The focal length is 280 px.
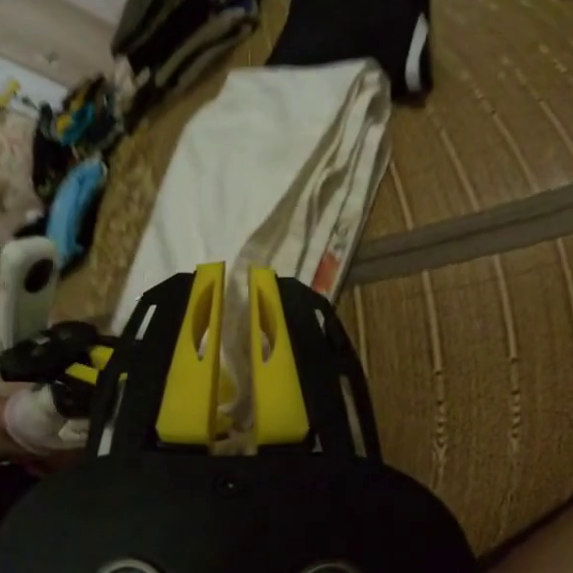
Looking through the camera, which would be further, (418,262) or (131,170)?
(131,170)

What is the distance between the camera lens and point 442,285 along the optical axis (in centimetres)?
21.8

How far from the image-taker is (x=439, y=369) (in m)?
0.204

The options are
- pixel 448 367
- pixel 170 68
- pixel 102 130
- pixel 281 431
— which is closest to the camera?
pixel 281 431

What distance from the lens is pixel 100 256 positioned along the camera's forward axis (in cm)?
65.3

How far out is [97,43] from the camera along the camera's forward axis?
1571 millimetres

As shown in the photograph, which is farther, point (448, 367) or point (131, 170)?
point (131, 170)

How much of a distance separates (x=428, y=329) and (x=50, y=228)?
118.8 cm

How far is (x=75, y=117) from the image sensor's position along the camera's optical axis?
26.77 inches

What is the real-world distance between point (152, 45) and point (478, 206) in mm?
736

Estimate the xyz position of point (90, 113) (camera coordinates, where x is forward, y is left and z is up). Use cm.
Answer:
(69.6, 66.9, 62.4)

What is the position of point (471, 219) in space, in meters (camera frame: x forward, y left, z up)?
(0.214, -0.164, 0.056)

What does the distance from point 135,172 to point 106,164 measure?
42.0 centimetres

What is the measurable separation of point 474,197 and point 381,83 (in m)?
0.162

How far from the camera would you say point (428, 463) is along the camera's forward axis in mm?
187

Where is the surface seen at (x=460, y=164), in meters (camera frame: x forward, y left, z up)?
(0.225, -0.171, 0.111)

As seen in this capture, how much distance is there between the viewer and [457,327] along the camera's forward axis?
204mm

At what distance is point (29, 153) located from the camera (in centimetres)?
100.6

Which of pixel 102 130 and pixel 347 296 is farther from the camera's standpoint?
pixel 102 130

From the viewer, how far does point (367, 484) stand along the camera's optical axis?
5.0cm

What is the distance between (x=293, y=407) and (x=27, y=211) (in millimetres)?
1704

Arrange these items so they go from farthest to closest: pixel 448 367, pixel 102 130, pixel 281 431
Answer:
pixel 102 130 > pixel 448 367 > pixel 281 431

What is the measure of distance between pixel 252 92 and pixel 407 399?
0.411 m
